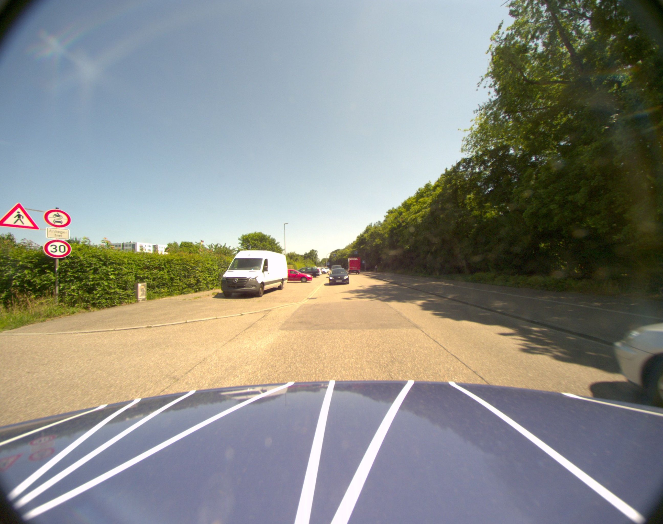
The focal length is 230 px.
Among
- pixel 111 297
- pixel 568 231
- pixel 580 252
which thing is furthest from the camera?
pixel 568 231

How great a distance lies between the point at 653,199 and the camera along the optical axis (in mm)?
6443

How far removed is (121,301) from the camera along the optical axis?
9454mm

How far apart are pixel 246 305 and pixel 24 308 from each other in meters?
6.45

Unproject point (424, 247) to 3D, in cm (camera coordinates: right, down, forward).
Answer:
(1052, -201, 2655)

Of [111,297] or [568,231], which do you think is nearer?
[111,297]

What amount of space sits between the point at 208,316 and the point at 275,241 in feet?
148

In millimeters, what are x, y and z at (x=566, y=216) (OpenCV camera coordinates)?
(10108, -2100, 10065)

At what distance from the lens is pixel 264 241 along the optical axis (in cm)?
5383

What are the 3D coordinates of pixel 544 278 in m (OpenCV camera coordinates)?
(9.97, 0.67, 10.97)

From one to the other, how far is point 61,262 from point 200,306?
530 cm

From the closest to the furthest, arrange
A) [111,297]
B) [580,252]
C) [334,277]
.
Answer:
[111,297]
[580,252]
[334,277]

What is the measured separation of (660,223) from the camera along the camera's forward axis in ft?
21.9

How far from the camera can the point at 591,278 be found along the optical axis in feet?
30.1

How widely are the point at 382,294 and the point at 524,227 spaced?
8372 millimetres

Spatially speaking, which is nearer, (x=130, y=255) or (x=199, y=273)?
(x=130, y=255)

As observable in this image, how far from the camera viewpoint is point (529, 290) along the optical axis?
918 centimetres

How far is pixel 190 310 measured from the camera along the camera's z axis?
8.91 metres

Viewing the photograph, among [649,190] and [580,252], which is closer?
[649,190]

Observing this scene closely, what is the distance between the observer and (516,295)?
830 cm

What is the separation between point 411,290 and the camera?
37.4 feet

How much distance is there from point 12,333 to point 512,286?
56.3 feet

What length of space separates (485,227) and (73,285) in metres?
21.7
